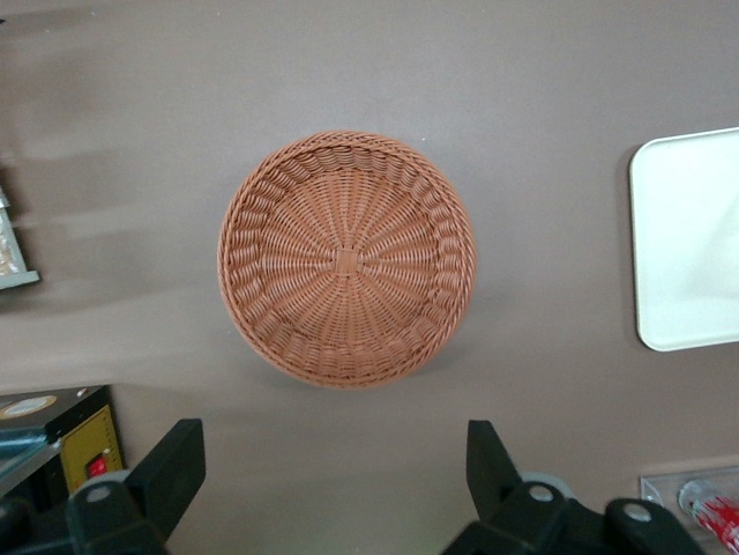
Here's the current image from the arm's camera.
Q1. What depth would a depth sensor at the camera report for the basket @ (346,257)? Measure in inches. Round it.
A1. Roughly 22 inches.

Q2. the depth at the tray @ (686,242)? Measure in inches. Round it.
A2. Roughly 22 inches.

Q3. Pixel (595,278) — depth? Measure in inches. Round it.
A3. Roughly 22 inches.

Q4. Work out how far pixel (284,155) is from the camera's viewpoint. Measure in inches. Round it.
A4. Roughly 19 inches.

